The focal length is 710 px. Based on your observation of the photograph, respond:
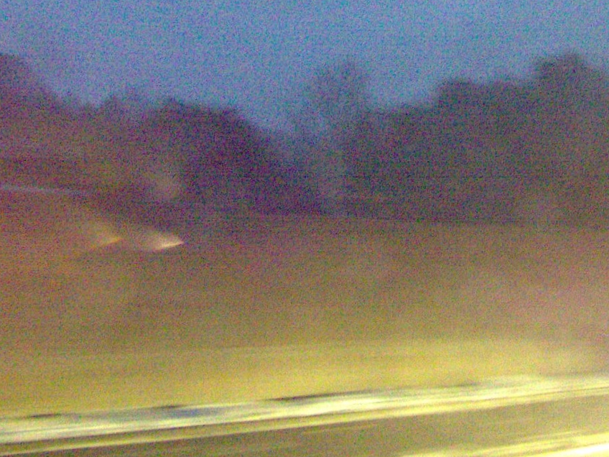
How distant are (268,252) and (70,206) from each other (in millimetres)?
1704

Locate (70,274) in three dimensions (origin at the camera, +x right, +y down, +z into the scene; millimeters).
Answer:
(-1906, 382, 6326)

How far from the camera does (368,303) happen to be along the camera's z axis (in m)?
7.21

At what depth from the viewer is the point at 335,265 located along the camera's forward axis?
279 inches

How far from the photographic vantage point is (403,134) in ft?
69.2

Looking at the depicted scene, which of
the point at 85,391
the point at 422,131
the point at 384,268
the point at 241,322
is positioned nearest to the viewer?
the point at 85,391

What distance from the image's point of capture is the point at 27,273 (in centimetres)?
620

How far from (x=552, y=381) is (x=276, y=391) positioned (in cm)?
311

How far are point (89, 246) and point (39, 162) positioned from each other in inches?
38.4

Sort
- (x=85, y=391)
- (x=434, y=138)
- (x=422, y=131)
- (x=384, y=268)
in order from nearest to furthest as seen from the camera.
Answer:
(x=85, y=391)
(x=384, y=268)
(x=434, y=138)
(x=422, y=131)

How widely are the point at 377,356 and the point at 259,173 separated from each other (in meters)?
14.0

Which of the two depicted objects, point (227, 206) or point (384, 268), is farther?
point (384, 268)

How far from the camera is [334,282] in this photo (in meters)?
7.10

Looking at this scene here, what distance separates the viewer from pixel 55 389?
627cm

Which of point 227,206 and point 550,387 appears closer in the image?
point 227,206

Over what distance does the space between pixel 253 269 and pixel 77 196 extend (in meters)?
1.60

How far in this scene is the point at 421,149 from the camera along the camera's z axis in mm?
21969

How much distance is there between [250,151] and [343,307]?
1474cm

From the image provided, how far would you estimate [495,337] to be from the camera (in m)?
7.76

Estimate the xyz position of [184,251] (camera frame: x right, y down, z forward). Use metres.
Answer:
(-1.04, 0.20, 6.64)

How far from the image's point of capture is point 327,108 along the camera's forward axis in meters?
18.2

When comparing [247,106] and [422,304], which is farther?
[247,106]

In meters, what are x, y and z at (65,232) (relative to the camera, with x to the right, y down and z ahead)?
(-1.93, 0.04, 6.30)
